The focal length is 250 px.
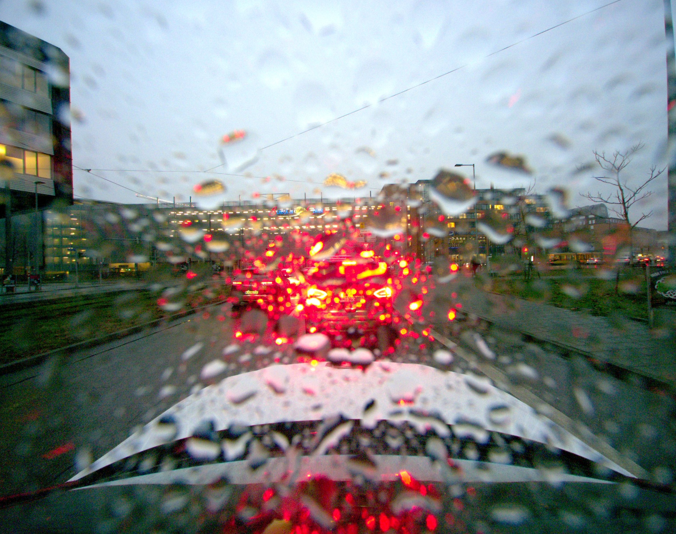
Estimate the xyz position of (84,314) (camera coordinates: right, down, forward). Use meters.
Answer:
(-8.38, 1.55, 8.21)

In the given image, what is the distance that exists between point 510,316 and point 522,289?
6.36 meters

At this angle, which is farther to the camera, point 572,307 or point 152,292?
point 152,292

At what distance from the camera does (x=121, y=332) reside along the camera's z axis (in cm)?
581

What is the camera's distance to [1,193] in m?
21.8

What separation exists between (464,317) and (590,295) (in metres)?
5.13

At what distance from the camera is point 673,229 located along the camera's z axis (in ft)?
16.2

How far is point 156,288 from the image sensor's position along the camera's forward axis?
69.0 feet

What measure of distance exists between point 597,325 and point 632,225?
5499mm

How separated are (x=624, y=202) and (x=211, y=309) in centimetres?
1475

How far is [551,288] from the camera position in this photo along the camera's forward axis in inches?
467

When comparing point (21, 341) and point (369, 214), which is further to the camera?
point (369, 214)

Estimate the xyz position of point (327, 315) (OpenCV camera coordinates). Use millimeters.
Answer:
(-287, 919, 4711)

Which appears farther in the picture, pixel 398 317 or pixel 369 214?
pixel 369 214

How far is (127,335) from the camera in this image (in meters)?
5.81

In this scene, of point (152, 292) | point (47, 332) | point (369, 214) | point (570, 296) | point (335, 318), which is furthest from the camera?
point (369, 214)

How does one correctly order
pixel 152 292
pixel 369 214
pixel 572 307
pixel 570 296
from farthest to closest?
1. pixel 369 214
2. pixel 152 292
3. pixel 570 296
4. pixel 572 307

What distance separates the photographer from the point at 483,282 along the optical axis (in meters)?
16.2

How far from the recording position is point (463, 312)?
8.00 m

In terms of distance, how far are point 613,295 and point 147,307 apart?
1671 centimetres

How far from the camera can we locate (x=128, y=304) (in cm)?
1064

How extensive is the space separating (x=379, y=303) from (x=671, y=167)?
6351 millimetres

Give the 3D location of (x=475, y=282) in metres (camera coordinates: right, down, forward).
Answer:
(8.57, 1.06, 16.30)
